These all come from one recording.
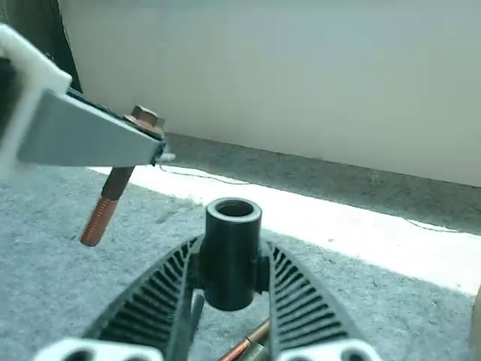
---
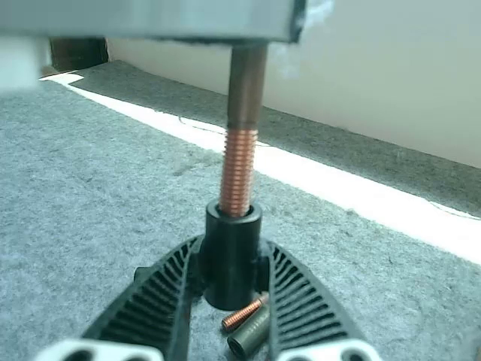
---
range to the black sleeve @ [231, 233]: 10.1 cm.
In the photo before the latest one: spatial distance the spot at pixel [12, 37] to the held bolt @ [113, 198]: 8.9 cm.
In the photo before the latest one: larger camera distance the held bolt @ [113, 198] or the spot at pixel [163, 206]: The spot at pixel [163, 206].
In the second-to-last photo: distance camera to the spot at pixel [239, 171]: 48.5 cm.
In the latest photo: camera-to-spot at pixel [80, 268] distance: 26.7 cm.
